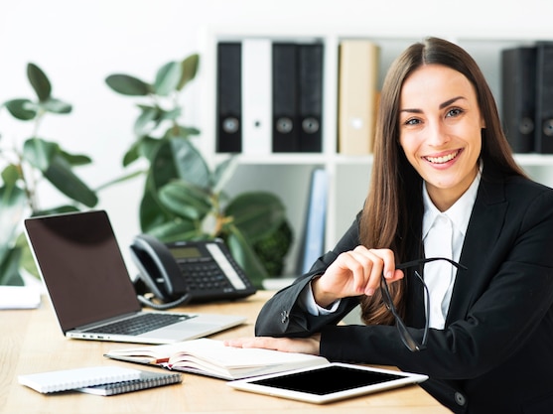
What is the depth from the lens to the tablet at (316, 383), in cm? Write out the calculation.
Edge pixels: (228, 383), (427, 376)
True size across the view: about 28.4 cm
Size in pixels = sqrt((427 - 228)^2 + (383 - 376)^2) = 199 px
Focal length: about 1380 px
Depth = focal length * true size / size in pixels = 1380 * 28.4 / 199 = 196.9 cm
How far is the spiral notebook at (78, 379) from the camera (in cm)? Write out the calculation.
Edge pixels: (22, 385), (139, 371)
True size across the view: about 16.9 cm
Size in pixels = sqrt((139 - 22)^2 + (385 - 371)^2) = 118 px
Depth = focal length * true size / size in pixels = 1380 * 16.9 / 118 = 197.6 cm
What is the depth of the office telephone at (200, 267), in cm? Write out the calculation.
Edge pixels: (139, 300), (252, 284)
True size across the view: about 23.5 cm
Size in pixels = sqrt((252 - 139)^2 + (300 - 284)^2) = 114 px
Depth = focal length * true size / size in pixels = 1380 * 23.5 / 114 = 284.5 cm
